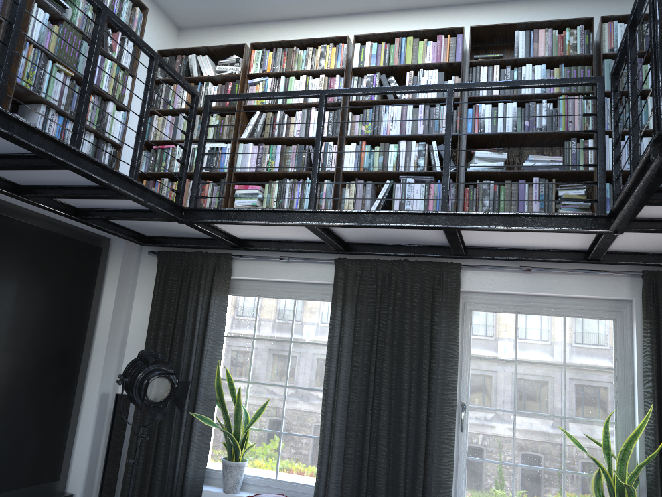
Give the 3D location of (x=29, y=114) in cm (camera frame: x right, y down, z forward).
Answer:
(-186, -82, 361)

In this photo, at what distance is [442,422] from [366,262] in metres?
1.23

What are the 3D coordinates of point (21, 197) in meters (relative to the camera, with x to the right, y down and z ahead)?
(-1.96, -0.32, 3.72)

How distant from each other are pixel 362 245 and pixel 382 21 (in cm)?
195

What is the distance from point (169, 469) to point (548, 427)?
275 centimetres

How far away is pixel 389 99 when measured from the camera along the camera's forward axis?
4447mm

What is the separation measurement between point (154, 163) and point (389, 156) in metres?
2.00

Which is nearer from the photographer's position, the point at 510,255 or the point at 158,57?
the point at 158,57

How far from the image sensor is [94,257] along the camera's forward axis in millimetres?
4697

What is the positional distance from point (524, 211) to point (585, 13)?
1714 millimetres

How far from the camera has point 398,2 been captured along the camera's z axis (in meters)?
4.80

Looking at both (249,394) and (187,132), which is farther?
(249,394)

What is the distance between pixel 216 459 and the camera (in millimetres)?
4690

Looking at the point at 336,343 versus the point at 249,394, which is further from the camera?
the point at 249,394

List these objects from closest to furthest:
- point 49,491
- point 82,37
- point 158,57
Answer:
point 158,57 < point 82,37 < point 49,491

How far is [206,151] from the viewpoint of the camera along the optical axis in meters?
4.82

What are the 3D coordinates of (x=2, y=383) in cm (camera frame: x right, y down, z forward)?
(-215, 88, 390)

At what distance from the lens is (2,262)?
12.6ft

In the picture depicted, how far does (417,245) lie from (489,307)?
682mm

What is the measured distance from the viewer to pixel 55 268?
4.31 metres

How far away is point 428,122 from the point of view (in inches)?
171

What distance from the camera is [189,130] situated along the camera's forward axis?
403cm

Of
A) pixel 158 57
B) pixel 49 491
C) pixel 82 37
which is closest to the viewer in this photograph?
pixel 158 57
